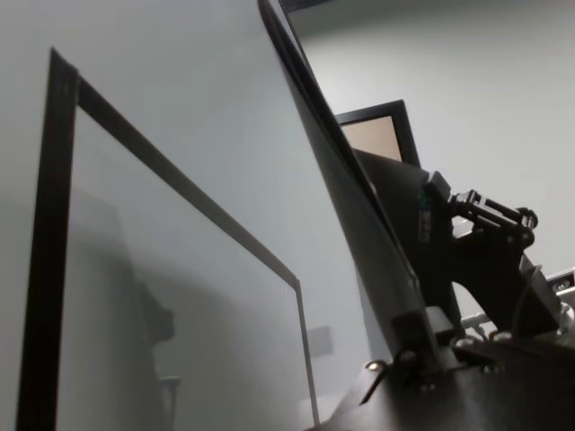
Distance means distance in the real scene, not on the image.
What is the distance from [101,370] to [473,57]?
6.575ft

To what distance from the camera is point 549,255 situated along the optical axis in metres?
1.64

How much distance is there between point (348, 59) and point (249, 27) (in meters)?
1.61

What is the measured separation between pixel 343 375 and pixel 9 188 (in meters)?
0.46

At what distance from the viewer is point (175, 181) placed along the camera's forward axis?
0.929ft

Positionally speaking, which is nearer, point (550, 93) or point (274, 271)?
point (274, 271)

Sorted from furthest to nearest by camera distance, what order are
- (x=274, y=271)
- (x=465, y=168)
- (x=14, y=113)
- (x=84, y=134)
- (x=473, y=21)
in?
(x=473, y=21) → (x=465, y=168) → (x=274, y=271) → (x=84, y=134) → (x=14, y=113)

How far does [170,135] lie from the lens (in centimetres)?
29.0

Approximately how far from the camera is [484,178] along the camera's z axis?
1771mm

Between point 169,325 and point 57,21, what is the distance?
13.4 centimetres

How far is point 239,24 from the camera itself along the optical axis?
47.9cm

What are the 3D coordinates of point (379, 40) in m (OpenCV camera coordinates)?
(0.323, -0.699, 2.054)

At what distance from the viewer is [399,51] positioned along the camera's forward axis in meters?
2.02

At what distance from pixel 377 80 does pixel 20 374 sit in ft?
6.43

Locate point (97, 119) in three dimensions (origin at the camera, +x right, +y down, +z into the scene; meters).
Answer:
(-0.081, -0.044, 0.225)

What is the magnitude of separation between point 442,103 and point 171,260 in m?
1.80

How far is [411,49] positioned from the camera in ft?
6.60

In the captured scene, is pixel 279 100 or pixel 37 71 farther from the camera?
pixel 279 100

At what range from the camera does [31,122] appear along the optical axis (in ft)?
0.61

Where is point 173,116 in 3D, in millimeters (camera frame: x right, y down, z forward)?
(-66, -60, 299)

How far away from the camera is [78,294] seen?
19.1 centimetres

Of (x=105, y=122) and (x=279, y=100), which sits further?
(x=279, y=100)

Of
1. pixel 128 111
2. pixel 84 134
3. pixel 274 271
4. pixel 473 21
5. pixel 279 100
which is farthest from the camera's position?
pixel 473 21
